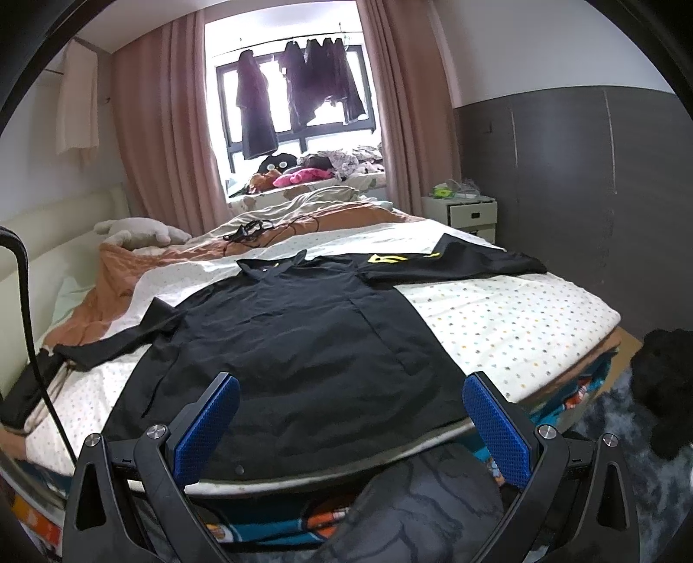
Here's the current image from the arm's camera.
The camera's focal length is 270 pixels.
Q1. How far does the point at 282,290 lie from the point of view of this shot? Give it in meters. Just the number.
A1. 0.654

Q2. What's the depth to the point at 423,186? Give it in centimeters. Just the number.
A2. 178.4

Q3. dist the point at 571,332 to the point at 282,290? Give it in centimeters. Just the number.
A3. 63.9

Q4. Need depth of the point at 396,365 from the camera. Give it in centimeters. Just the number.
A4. 34.8

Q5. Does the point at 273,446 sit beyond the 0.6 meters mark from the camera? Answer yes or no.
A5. No

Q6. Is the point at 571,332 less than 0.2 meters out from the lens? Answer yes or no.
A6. No

